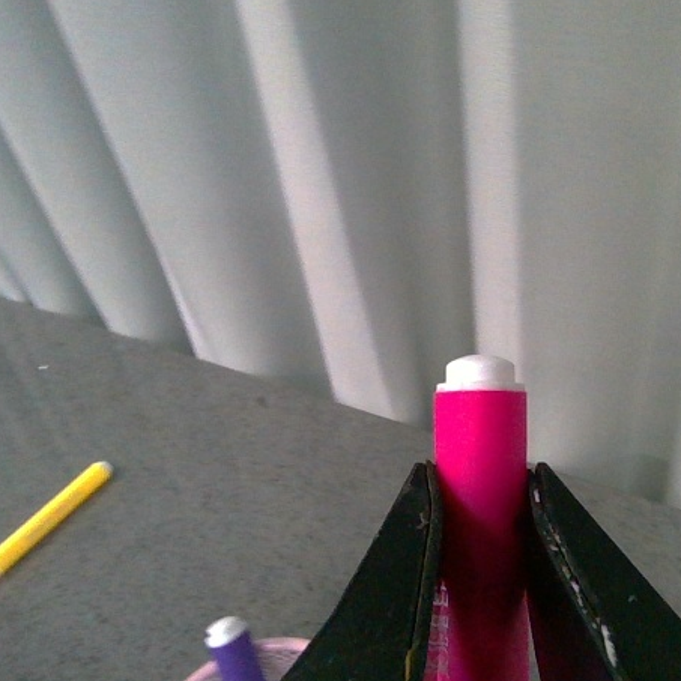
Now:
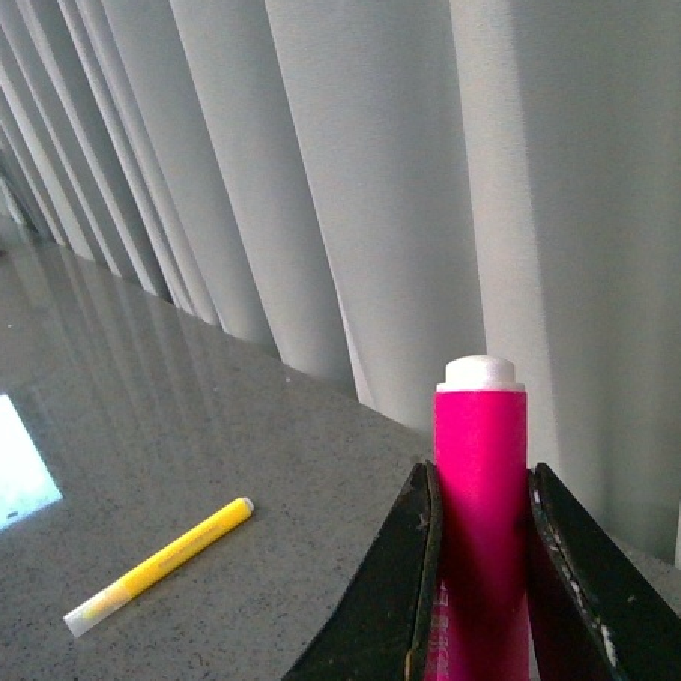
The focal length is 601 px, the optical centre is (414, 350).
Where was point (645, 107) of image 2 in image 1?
[414, 79]
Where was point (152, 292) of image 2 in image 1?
out of view
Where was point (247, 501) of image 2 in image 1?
[105, 464]
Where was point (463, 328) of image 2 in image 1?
[287, 277]
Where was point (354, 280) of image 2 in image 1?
[176, 243]
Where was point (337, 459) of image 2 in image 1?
[186, 412]
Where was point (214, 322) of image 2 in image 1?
[22, 299]
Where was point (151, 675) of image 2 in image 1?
[42, 630]
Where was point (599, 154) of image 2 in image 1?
[381, 120]
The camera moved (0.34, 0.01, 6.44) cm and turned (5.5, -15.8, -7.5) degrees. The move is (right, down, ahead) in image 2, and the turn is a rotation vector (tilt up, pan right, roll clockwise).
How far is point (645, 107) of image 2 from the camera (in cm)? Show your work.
Same point in image 1: (414, 79)
Lens distortion: small
With the camera's turn undone = (414, 79) rotated by (-5.5, 15.8, 7.5) degrees = (613, 148)
Shift in y = 148 - 107 = 41 px
Pixels from centre = 148 - 350 = -202 px
Depth = (focal length · move down - pixels from centre · move ahead) / shift = (601 · 0.01 - (-202) · 6.44) / 41 = (6.01 - (-1300.88)) / 41 = 1306.89 / 41 = 31.9 cm
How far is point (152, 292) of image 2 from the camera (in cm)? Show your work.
Same point in image 1: out of view, so can't triangulate
Depth by eye ≈ 96.9 cm
